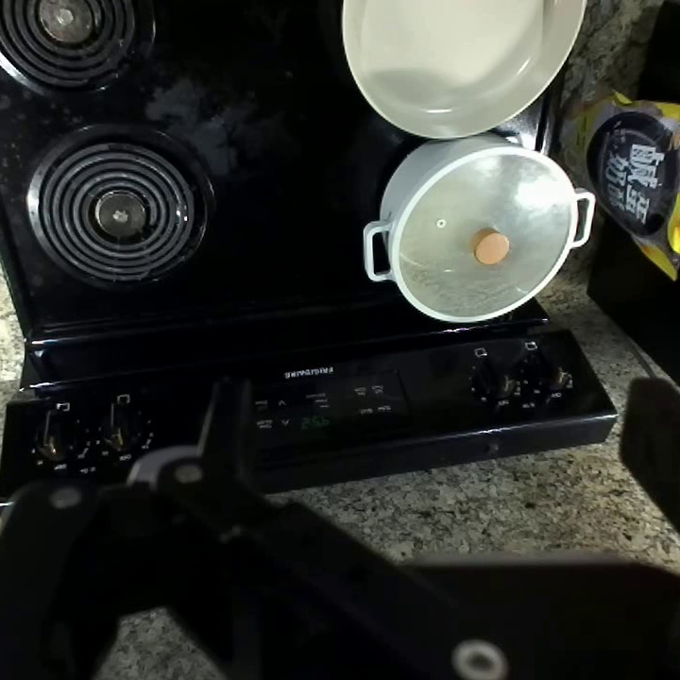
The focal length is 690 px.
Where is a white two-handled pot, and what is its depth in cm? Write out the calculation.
Position in the image: (485, 213)
Opposite edges: (424, 312), (526, 149)
Apparent span = sqrt((526 - 424)**2 + (312 - 149)**2) = 192 px
Physical span ~ 22.6 cm
Depth = focal length * physical span / apparent span = 690 * 22.6 / 192 = 81.2 cm
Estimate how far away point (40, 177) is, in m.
0.809
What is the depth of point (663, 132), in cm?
80.6
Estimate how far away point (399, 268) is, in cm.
84.1
